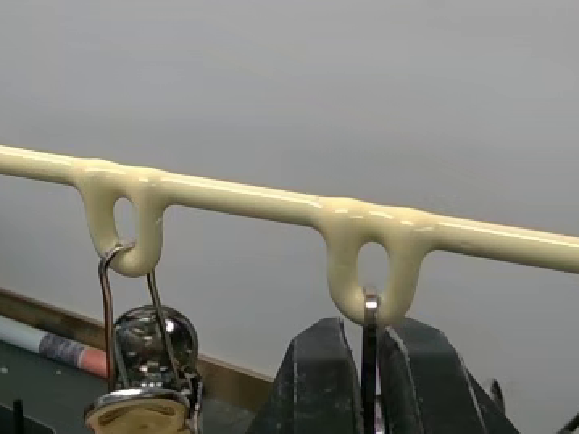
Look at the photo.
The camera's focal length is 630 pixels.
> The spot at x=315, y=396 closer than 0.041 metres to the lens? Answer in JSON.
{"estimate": false}
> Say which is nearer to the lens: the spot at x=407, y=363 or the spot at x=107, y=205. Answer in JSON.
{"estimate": "spot at x=407, y=363"}
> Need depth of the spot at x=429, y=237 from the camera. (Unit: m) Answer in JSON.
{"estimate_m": 0.093}
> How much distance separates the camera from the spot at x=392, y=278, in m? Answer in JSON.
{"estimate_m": 0.096}
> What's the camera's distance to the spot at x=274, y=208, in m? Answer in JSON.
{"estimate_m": 0.103}
